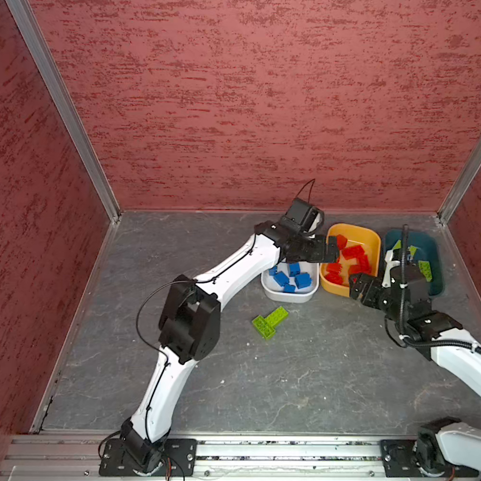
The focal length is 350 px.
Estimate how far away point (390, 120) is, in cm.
98.8
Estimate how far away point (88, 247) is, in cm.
110.6
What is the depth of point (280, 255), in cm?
69.9
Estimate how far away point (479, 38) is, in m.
0.83
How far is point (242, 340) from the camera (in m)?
0.94
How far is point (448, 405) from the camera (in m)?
0.84
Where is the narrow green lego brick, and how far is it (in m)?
(263, 326), 0.946 m
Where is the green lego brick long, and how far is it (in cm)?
(276, 317), 96.3 cm
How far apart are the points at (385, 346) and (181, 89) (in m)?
0.88
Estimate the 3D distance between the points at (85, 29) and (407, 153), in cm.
93.0
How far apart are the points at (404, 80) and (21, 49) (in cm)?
93.4
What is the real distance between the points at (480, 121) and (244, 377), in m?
0.98
